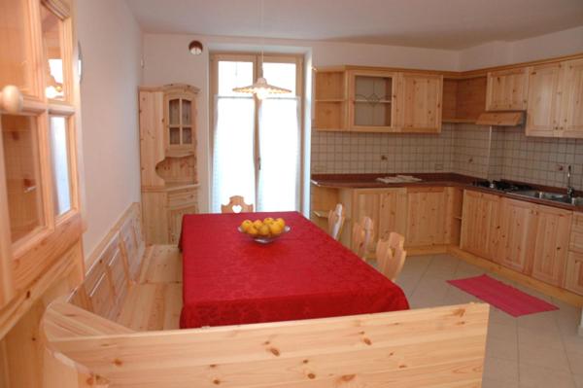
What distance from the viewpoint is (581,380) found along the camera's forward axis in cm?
264

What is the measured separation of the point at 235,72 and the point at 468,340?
456cm

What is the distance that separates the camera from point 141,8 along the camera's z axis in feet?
12.8

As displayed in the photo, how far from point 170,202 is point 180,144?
25.0 inches

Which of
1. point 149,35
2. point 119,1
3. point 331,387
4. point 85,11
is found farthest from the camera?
point 149,35

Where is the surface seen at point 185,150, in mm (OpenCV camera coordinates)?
(-1157, -475, 4766)

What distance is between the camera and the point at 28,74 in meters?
0.78

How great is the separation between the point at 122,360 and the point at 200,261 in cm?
105

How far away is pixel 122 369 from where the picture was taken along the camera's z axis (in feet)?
4.55

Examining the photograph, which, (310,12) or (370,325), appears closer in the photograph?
(370,325)

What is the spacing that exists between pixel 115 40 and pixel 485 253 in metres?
4.12

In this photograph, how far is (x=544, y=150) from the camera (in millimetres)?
4641

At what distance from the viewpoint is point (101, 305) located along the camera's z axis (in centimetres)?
205

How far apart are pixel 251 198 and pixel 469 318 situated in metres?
4.22

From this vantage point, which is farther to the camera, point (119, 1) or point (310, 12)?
point (310, 12)

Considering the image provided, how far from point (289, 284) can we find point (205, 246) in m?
0.80

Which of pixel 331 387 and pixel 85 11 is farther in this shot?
pixel 85 11

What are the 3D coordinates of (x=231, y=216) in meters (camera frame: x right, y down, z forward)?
(-0.49, 0.18, 3.60)

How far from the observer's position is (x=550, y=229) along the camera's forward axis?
155 inches

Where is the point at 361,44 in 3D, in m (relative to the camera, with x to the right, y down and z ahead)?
(0.87, -1.85, 5.42)

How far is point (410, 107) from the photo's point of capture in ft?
17.3

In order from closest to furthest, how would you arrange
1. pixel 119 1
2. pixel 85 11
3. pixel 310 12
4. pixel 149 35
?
1. pixel 85 11
2. pixel 119 1
3. pixel 310 12
4. pixel 149 35

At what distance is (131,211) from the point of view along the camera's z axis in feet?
11.4
